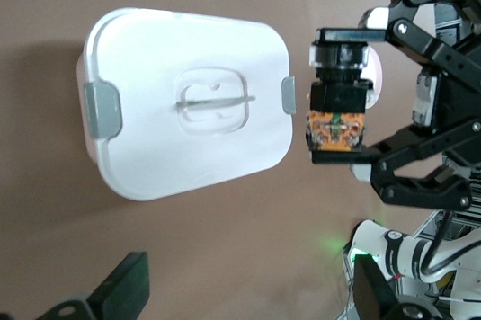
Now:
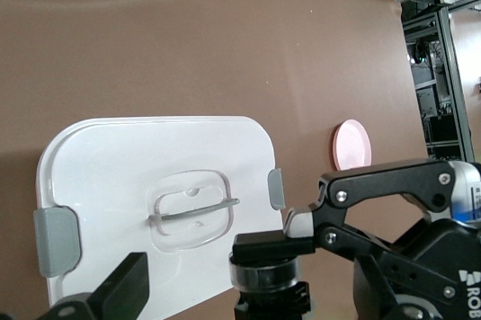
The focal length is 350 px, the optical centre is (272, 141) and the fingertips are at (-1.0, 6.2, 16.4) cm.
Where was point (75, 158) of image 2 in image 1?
[116, 41]
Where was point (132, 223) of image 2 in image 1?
[163, 105]
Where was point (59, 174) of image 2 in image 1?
[103, 53]
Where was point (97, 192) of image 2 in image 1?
[134, 74]
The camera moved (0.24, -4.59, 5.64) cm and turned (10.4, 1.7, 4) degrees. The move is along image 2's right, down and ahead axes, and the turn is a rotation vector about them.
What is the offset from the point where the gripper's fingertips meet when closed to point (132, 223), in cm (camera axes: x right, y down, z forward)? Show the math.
Same point in image 1: (163, 105)
Lens distortion: small
Corrected for the turn = (163, 105) rotated by (-10.4, -1.7, -4) degrees = (151, 177)
Shift in y = 177 - 223 = -46 px
Pixels from centre = 177 - 141 = 36 px
Depth = (focal length * move down - pixels from centre * move ahead) / shift = (350 * (-4.59) - 36 * 5.64) / (-46) = (-1606.5 - 203.04) / (-46) = -1809.54 / (-46) = 39.3 cm
Right of the camera ≈ -15.9 cm
Down from the camera ≈ 9.3 cm
From the fingertips = (right, down, depth) - fingertips = (-15.9, 9.3, 39.3) - (-1.0, 6.2, 16.4) = (-14.9, 3.1, 22.9) cm
Would closing now pinch that exact spot? no
